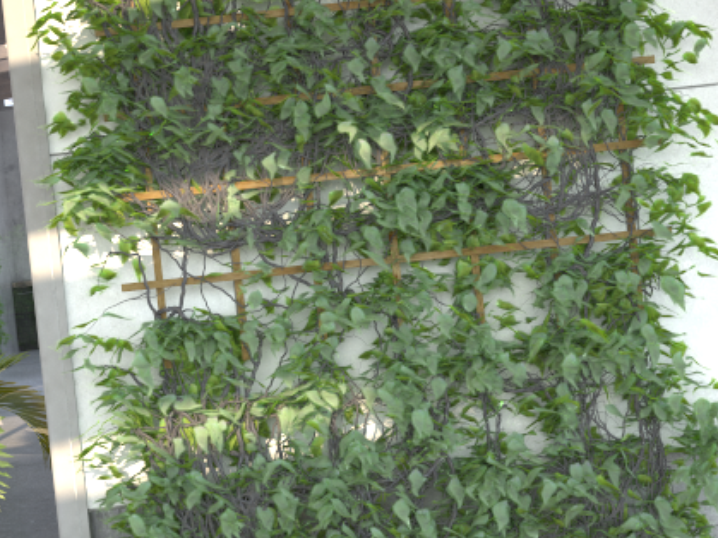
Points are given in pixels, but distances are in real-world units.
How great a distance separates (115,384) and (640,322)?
4.36 ft

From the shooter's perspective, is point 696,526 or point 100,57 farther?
point 696,526

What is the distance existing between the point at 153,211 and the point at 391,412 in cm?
77

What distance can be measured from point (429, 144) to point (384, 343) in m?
0.51

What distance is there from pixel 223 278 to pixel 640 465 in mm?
1158

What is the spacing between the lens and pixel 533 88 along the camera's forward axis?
12.8 feet

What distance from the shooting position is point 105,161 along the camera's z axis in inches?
150

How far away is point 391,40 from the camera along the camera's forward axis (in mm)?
3868

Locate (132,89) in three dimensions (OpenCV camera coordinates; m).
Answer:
(-0.58, -0.46, 3.88)

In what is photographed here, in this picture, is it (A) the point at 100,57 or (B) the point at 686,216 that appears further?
(B) the point at 686,216

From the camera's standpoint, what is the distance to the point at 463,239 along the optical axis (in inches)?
153

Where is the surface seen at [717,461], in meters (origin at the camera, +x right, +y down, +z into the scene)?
(0.94, 0.51, 4.22)

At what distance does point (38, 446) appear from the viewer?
13.0 feet

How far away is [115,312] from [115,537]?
2.13 feet

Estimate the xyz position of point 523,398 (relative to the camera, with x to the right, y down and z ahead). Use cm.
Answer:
(40, 32, 389)

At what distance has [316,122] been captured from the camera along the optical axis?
384 centimetres

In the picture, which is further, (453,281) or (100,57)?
(453,281)

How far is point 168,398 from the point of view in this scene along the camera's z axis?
3817 mm

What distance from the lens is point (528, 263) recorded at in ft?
12.7

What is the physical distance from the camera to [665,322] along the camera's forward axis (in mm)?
4113

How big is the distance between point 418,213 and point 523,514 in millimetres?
807
